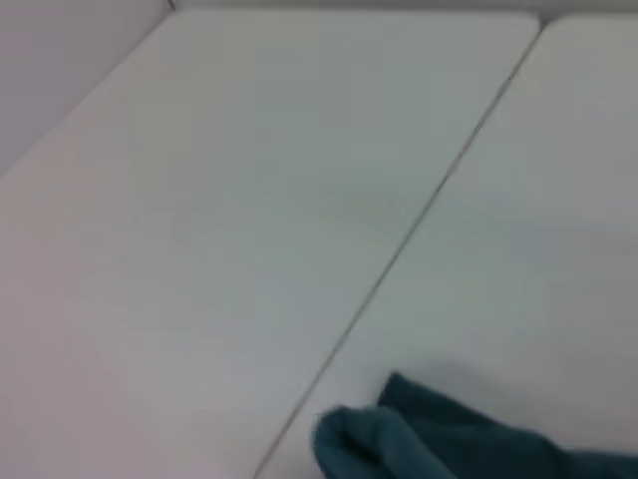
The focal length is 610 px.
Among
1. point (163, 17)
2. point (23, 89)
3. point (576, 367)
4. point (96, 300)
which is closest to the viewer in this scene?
point (576, 367)

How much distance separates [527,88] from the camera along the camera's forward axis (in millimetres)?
539

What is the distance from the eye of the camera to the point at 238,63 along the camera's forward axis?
75.8 cm

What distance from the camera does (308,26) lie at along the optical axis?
74.9 cm

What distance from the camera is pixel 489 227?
0.46 m

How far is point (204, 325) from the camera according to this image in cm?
50.5

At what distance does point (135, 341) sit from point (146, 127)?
321 millimetres

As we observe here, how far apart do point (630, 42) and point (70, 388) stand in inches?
22.10

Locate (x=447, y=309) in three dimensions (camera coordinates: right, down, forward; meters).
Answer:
(0.095, 0.047, 0.429)

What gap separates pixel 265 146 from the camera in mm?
628

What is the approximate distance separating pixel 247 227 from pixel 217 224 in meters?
0.04

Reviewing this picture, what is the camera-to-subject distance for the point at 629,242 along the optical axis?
1.343ft

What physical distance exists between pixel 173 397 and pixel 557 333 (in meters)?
0.28

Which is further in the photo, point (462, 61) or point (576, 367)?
point (462, 61)

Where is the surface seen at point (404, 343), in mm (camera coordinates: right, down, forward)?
(64, 70, 424)

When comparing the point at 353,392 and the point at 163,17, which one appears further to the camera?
the point at 163,17

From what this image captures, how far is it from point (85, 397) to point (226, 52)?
1.557 ft

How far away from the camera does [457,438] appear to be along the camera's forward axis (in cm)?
35.8

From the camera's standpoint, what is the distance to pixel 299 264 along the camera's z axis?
1.667ft

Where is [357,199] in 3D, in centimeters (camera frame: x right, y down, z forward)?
(4.0, -3.9, 53.1)

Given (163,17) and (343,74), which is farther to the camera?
(163,17)

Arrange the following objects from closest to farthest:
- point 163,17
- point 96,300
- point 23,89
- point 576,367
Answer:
point 576,367 → point 96,300 → point 23,89 → point 163,17

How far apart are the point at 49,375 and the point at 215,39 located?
1.620ft
